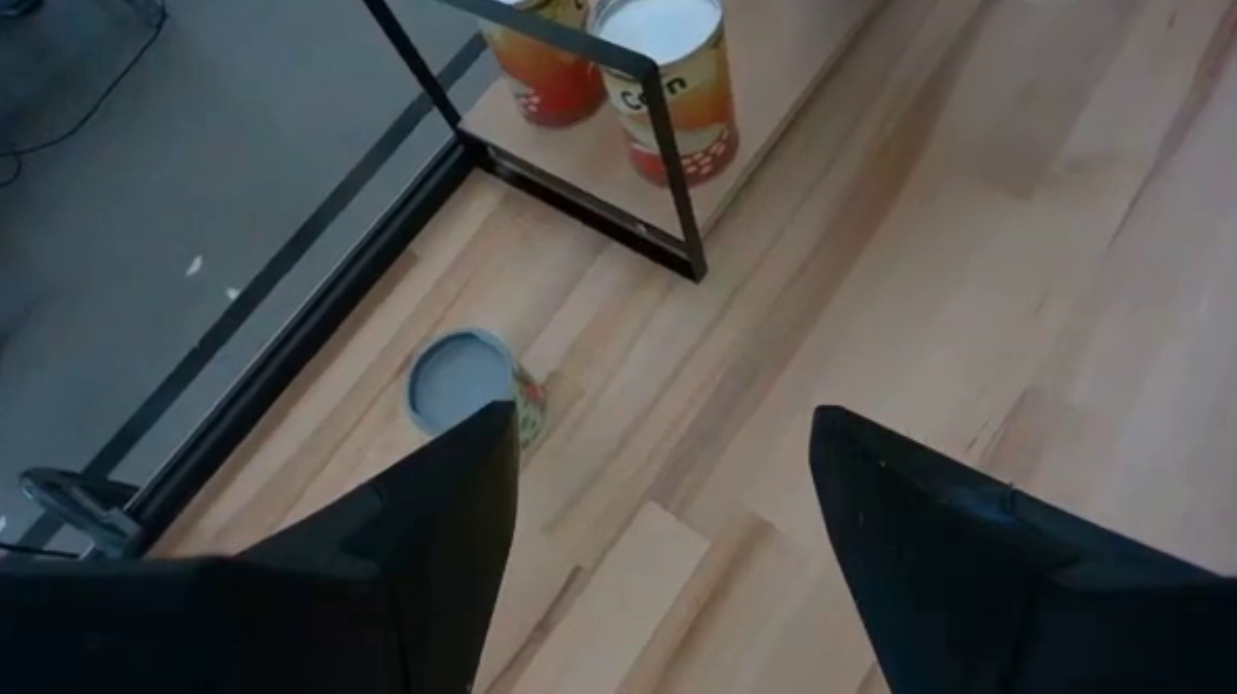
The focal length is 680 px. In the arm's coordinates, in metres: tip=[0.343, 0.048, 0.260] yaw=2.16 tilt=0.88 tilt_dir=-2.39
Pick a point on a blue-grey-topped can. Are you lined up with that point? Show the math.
Blue-grey-topped can: pixel (464, 379)
Spot straight below the gripper: (745, 620)
Offset right in the image ≈ -0.140 m
Offset up in the image ≈ 0.121 m
Image right, in the arm's axes = (cos(yaw), sin(yaw)) = (cos(2.16), sin(2.16)) = (-0.556, 0.831)
Image up, in the arm's axes = (-sin(yaw), cos(yaw)) = (-0.831, -0.556)
Move = offset right × image right + offset up × image up = -0.140 × (-0.556, 0.831) + 0.121 × (-0.831, -0.556) = (-0.023, -0.184) m
Goal = tip + move = (0.343, 0.048) + (-0.023, -0.184) = (0.320, -0.136) m
Distance to move = √((-0.023)² + (-0.184)²) = 0.185 m
Lined up (within 0.02 m)? 0.185 ≥ 0.02, so no
